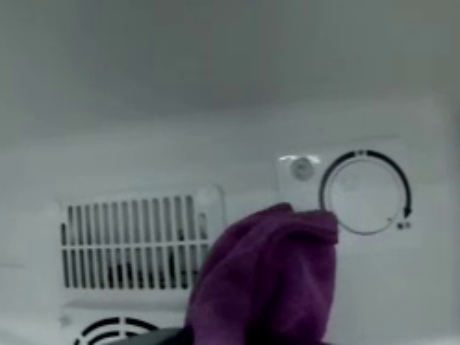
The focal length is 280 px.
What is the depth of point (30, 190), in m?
0.14
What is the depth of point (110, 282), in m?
0.13
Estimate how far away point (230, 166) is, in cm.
12.3
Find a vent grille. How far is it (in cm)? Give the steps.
Position in the image: (182, 230)
Edge pixels: (139, 195), (146, 289)
Apparent size = √((146 - 139)² + (289 - 195)²) = 94 px
Physical size ≈ 4.4 cm
Depth = focal length · physical size / apparent size = 280 · 4.4 / 94 = 13.1 cm
